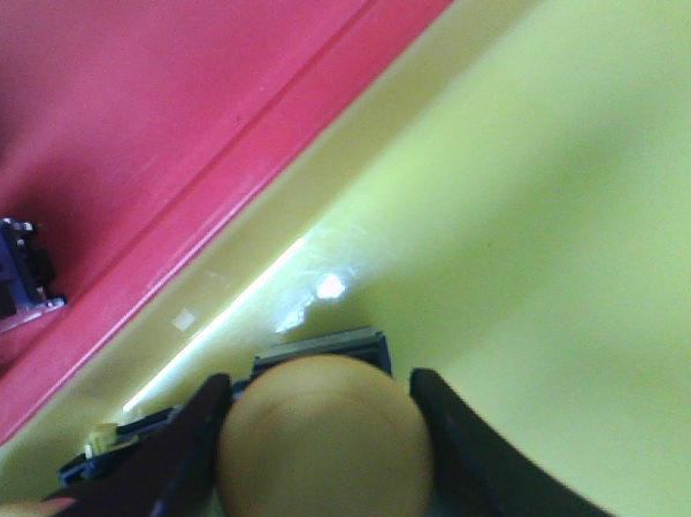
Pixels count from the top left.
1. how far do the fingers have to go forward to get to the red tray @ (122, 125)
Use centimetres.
around 9.1 centimetres
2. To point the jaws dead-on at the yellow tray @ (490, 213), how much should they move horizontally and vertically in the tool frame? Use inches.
1.9 inches right and 0.9 inches up
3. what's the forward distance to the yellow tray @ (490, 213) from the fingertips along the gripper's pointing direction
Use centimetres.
around 7.0 centimetres
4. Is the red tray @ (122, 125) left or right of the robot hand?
left
